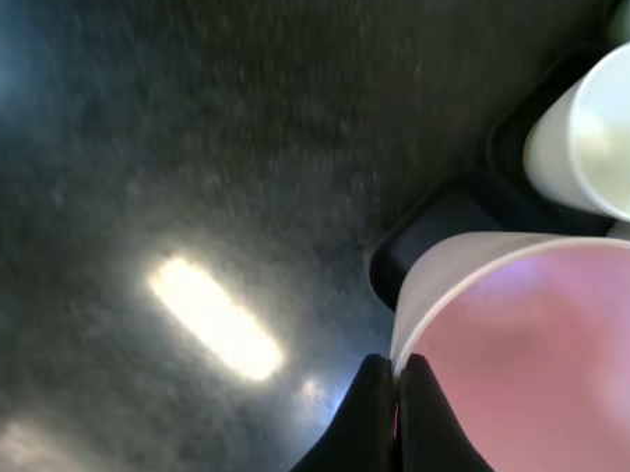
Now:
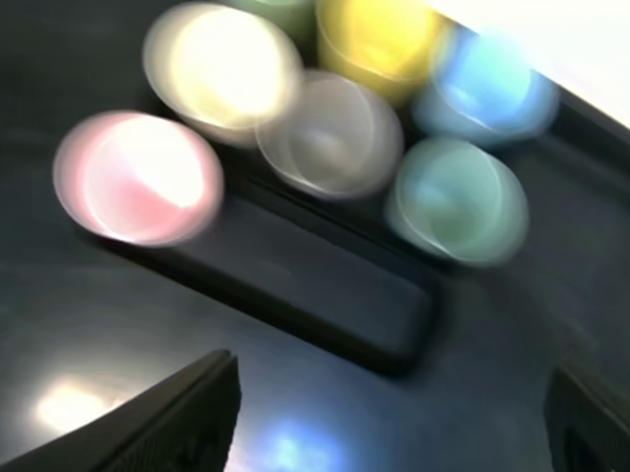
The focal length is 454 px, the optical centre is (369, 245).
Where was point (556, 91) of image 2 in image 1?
out of view
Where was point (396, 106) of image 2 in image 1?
out of view
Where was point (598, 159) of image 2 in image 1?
out of view
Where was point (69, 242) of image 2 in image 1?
[362, 282]
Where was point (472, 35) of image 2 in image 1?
out of view
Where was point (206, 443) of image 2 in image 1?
on the gripper
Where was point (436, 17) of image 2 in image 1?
out of view
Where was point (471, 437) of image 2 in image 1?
out of view
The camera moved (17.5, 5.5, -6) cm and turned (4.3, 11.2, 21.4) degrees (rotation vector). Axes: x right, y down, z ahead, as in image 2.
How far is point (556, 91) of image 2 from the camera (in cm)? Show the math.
In image 1: out of view, so can't triangulate
Estimated depth: about 38.6 cm
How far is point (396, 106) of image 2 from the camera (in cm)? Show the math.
In image 1: out of view, so can't triangulate
Estimated depth: about 35.0 cm
